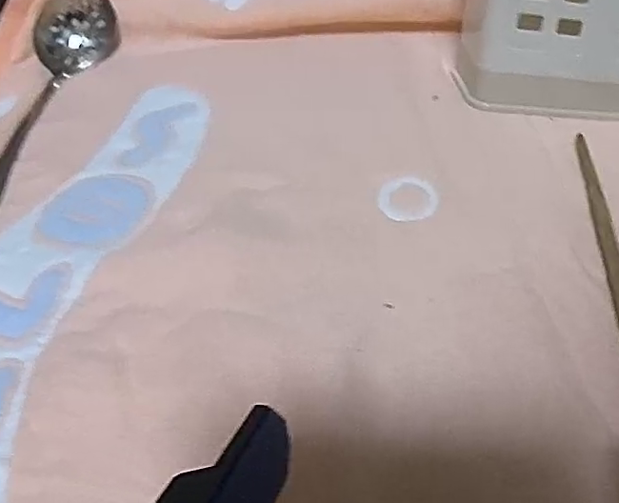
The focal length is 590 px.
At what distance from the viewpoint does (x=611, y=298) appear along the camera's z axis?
0.19m

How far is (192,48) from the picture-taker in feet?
1.28

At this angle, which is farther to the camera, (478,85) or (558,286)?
(478,85)

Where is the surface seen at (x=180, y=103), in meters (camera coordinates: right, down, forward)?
(-0.077, -0.083, 0.325)

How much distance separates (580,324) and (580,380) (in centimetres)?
2.5

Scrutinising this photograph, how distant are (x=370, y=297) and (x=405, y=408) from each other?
1.85 inches

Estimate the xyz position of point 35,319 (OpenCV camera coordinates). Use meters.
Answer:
(-0.105, 0.024, 0.203)

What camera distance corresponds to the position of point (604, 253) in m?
0.21

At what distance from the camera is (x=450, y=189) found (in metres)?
0.25

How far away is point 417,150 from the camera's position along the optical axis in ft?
0.90

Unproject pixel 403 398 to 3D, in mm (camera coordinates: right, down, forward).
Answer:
(26, 43, 168)

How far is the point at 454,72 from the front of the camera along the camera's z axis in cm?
34.4

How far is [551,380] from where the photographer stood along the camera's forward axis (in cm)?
16.8

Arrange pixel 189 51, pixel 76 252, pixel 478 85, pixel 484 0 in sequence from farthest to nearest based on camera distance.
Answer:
1. pixel 189 51
2. pixel 478 85
3. pixel 484 0
4. pixel 76 252

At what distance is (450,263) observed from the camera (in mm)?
212

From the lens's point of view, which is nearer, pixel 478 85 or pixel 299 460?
pixel 299 460

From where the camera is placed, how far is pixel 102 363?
185 millimetres

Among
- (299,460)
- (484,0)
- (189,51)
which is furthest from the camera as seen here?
(189,51)

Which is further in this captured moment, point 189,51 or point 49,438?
point 189,51

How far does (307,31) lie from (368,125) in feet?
0.46

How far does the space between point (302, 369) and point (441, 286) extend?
0.06 meters

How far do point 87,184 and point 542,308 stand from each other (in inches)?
8.31

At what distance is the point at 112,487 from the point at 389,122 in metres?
0.22
